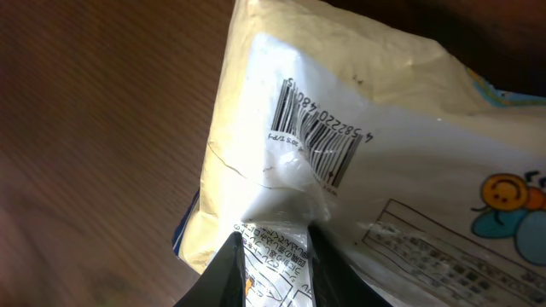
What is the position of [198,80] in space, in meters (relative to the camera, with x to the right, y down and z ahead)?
(-0.030, -0.030, 0.115)

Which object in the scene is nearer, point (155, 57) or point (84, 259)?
point (155, 57)

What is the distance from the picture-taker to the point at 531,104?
0.063 metres

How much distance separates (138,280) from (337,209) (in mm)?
148

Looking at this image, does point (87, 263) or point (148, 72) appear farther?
point (87, 263)

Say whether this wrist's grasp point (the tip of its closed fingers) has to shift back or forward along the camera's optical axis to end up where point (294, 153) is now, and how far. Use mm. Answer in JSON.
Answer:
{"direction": "back", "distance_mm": 19}

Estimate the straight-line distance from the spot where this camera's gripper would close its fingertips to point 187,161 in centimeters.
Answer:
6.0

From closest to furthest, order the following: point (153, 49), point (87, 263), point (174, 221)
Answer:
point (153, 49), point (174, 221), point (87, 263)

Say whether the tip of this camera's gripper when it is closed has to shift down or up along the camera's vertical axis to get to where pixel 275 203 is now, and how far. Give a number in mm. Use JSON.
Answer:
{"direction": "up", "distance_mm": 19}

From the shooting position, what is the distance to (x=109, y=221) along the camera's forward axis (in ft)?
0.533

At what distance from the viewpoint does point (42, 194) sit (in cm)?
18.3

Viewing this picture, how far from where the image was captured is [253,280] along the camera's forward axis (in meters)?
0.092

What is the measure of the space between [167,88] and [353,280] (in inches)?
4.15

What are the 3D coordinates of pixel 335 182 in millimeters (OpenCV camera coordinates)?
(17, 8, 72)

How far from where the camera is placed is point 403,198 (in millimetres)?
67

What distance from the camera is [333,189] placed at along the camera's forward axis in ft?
0.241

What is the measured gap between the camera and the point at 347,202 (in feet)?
0.241

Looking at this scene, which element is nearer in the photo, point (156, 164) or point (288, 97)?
point (288, 97)

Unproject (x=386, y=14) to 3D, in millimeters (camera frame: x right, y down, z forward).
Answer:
(36, -42, 84)

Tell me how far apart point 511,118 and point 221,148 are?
0.075m

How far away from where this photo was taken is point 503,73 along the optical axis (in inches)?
3.06

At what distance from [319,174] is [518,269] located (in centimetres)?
4.9

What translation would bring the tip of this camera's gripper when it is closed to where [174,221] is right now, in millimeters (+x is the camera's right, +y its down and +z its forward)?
(-49, 1, 47)

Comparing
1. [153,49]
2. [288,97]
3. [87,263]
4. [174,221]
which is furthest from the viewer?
[87,263]

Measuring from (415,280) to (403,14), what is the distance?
76 mm

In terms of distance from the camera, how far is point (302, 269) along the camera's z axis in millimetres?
88
